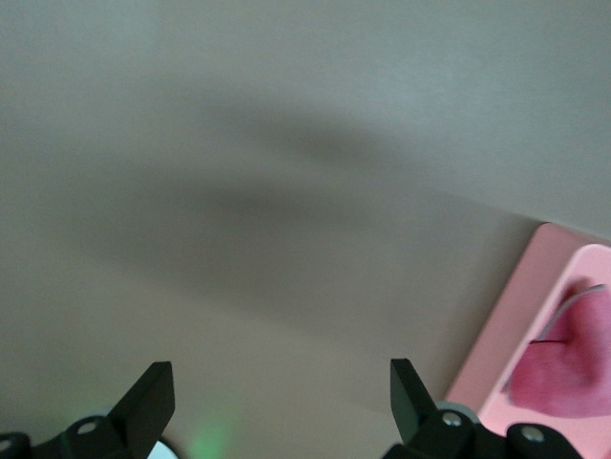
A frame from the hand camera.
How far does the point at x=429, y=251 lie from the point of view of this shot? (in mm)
About 454 millimeters from the camera.
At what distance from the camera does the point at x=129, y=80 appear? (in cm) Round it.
Maybe 45 centimeters.
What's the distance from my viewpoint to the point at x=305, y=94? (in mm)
Roughly 421 millimeters.
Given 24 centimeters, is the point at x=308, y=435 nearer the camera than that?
no
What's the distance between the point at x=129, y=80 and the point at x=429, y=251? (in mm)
About 425 millimeters apart.
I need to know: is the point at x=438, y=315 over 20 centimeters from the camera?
yes
